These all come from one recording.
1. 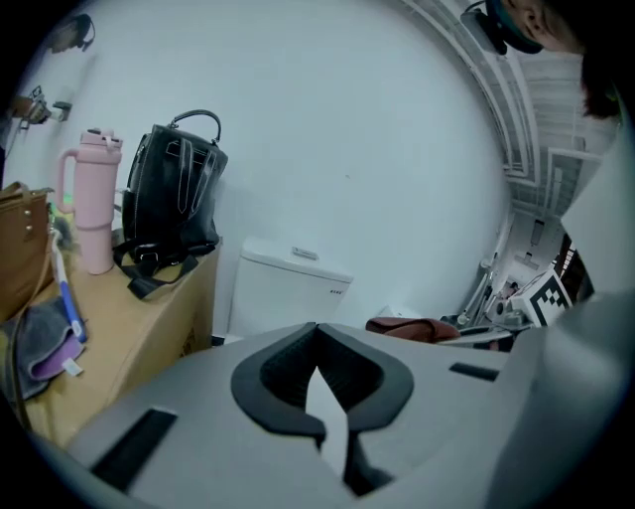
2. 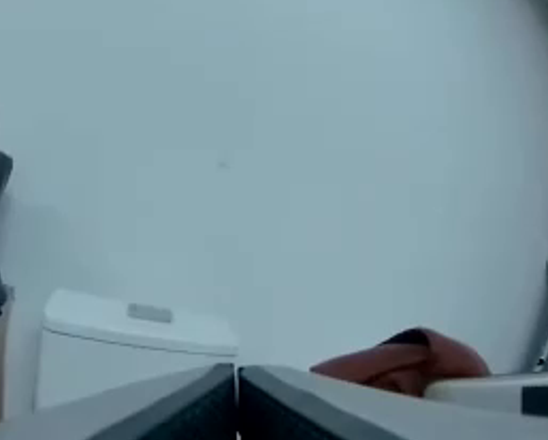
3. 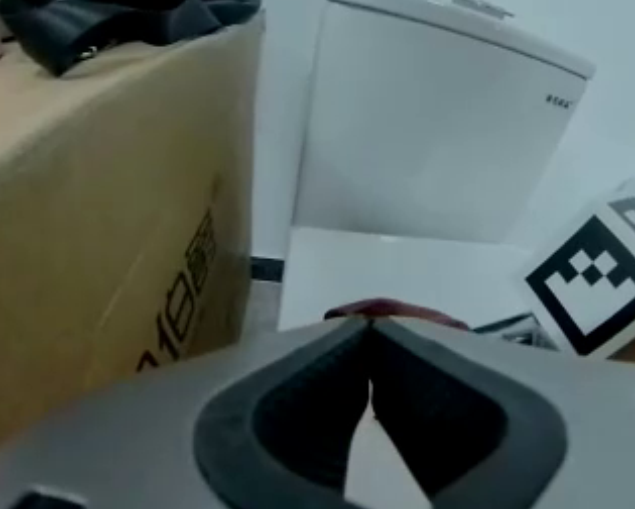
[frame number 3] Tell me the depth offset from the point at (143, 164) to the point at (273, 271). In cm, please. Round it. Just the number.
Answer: 64
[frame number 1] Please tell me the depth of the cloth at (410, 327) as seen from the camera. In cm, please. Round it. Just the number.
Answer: 16
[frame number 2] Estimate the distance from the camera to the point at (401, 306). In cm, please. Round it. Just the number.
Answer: 108
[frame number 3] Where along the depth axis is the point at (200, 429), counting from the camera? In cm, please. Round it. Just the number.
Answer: 6
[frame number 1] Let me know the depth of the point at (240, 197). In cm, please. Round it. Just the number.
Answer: 49
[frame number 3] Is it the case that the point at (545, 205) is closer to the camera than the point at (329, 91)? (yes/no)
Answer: No.
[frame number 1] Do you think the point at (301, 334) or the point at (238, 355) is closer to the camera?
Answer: point at (238, 355)
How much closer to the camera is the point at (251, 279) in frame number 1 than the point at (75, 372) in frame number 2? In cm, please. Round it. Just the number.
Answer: 7
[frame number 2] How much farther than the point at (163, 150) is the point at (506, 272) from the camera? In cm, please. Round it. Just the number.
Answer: 78
